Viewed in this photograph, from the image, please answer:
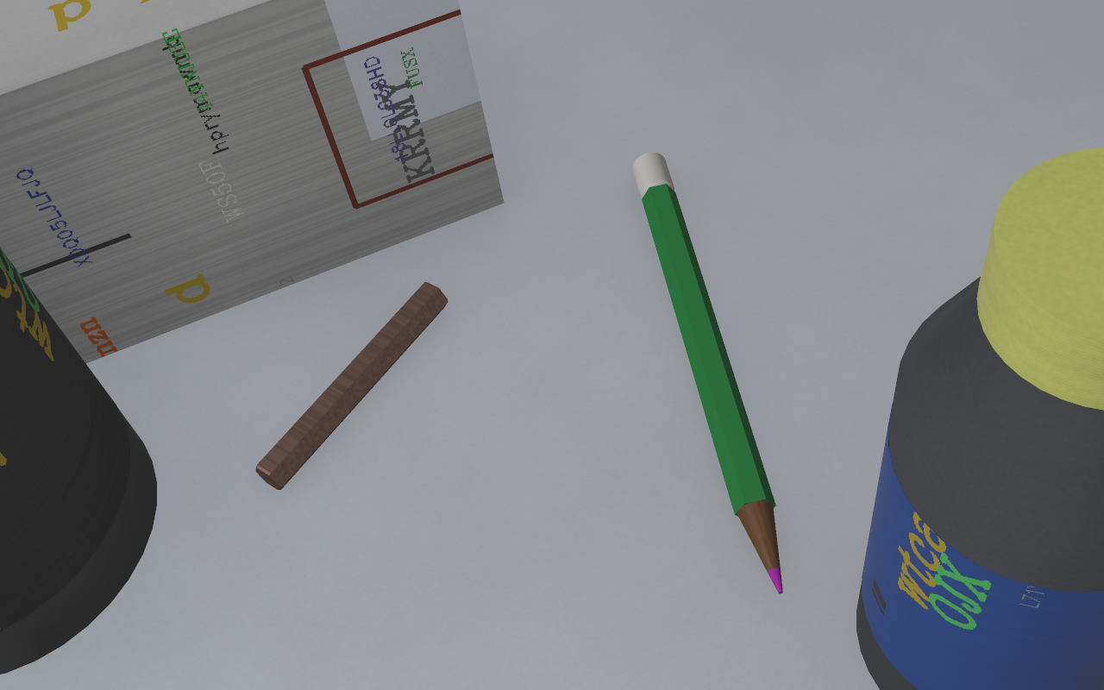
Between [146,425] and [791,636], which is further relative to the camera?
[146,425]

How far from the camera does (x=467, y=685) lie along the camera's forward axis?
233 millimetres

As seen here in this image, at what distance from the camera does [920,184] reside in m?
0.294

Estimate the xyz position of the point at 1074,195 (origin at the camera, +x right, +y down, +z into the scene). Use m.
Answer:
(0.062, -0.018, 0.145)

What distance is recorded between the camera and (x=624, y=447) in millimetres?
261

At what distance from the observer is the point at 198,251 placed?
0.280 meters

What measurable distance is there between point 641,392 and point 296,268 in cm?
9.1

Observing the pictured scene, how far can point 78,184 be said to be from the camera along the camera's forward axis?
255 millimetres

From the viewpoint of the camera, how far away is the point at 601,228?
29.9cm

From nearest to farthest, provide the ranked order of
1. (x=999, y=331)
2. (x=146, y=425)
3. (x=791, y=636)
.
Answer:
(x=999, y=331), (x=791, y=636), (x=146, y=425)

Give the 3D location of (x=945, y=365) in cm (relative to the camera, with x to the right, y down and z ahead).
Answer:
(5.2, 0.3, 16.0)

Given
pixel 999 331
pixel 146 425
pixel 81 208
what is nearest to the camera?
pixel 999 331

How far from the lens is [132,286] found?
0.281 metres

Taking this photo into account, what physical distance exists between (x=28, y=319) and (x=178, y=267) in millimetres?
63

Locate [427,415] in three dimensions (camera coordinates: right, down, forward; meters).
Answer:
(-0.028, 0.016, 0.272)

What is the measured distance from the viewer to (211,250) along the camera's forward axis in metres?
0.282

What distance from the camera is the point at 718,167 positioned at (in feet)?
1.004

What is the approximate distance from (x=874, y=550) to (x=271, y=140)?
153 millimetres

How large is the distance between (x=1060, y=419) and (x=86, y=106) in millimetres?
190

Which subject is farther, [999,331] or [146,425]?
[146,425]

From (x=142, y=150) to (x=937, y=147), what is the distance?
0.187 meters

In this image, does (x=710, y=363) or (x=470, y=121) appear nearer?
(x=710, y=363)

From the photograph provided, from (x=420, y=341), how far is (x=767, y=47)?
5.04 inches
